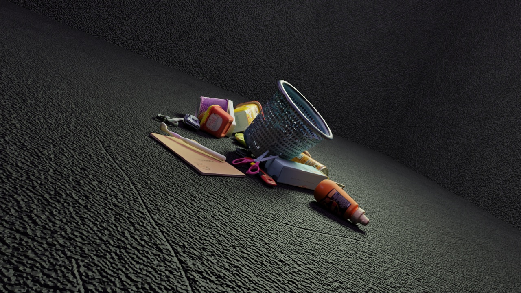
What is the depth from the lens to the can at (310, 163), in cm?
121.5
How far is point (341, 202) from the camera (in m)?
0.894
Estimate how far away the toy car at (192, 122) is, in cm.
117.7
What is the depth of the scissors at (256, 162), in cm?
98.4
